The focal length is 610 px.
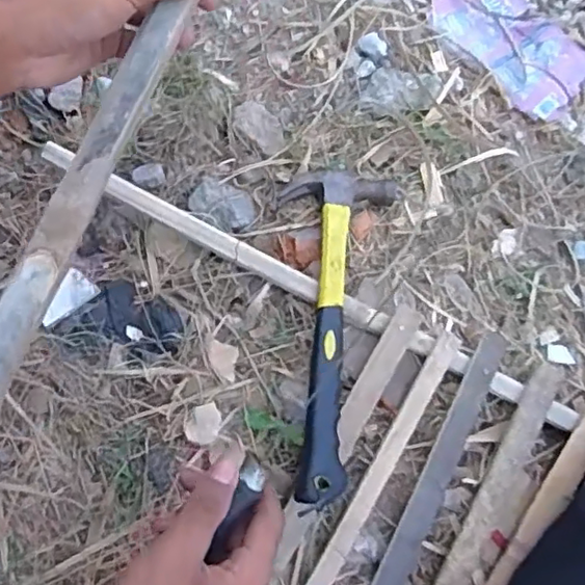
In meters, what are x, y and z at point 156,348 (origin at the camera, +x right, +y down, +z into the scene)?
(-0.111, 0.045, 0.490)

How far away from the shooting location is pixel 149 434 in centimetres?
47.4

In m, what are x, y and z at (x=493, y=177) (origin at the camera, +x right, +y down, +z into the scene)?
(0.178, -0.107, 0.585)

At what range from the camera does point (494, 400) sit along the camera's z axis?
1.694 ft

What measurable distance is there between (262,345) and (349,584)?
0.181 metres

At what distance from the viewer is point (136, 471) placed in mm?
463

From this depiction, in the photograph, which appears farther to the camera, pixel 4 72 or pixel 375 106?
pixel 375 106

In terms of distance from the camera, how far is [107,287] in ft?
1.642

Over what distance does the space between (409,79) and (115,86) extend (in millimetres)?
337

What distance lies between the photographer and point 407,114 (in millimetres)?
574

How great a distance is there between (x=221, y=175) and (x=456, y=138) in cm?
21.9

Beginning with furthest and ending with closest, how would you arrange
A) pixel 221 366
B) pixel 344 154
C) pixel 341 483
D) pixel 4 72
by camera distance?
pixel 344 154 > pixel 221 366 > pixel 341 483 > pixel 4 72

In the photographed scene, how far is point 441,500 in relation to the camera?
0.488 meters

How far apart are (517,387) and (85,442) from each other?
33.9cm

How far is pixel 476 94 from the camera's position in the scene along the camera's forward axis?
599mm

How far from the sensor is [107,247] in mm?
509

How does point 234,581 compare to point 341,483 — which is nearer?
point 234,581

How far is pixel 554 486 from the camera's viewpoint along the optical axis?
505 mm

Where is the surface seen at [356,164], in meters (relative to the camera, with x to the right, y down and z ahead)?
(0.055, -0.116, 0.558)

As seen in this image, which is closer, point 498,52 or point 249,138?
point 249,138

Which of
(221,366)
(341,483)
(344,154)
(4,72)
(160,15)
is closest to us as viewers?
(4,72)

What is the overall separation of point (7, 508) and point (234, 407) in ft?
0.604

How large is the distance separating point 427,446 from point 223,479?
0.702 feet
